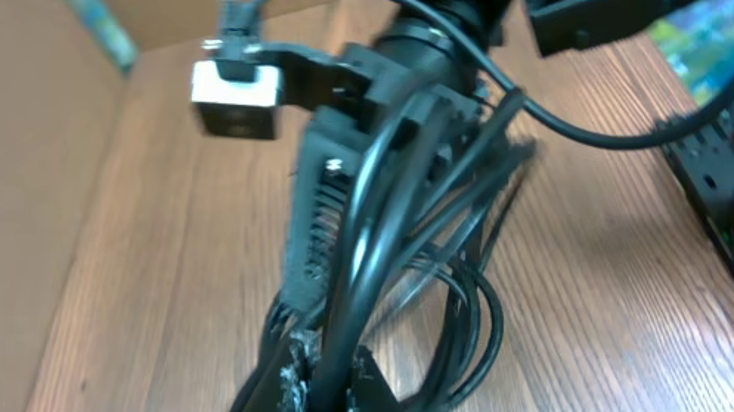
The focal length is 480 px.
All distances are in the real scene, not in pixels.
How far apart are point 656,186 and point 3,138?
2.495ft

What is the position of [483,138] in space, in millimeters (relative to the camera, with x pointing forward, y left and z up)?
(191, -45, 27)

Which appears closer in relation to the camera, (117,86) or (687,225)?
(687,225)

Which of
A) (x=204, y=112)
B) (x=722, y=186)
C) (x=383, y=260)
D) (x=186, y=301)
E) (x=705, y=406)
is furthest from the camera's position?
(x=186, y=301)

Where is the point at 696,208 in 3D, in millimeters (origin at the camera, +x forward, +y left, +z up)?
(496, -326, -3)

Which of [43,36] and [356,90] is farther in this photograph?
[43,36]

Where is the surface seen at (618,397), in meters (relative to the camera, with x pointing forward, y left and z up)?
(0.424, -0.213, -0.163)

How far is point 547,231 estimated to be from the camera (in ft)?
1.703

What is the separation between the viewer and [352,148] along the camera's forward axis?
0.202 metres

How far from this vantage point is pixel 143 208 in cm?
65.9

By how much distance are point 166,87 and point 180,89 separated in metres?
0.032

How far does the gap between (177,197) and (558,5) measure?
0.571 m

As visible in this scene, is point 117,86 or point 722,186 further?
point 117,86

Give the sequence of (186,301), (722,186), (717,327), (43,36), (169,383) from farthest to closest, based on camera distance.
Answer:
(43,36), (186,301), (169,383), (722,186), (717,327)

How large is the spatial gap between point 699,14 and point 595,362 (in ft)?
2.714

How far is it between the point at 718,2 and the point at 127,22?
1.088 meters

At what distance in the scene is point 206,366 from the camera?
512mm

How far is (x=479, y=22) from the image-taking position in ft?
0.758

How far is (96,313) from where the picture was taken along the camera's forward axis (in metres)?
0.579

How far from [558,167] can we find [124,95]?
712mm

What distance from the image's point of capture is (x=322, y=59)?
0.206m

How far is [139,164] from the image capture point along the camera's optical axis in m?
0.711

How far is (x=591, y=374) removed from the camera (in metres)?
0.437
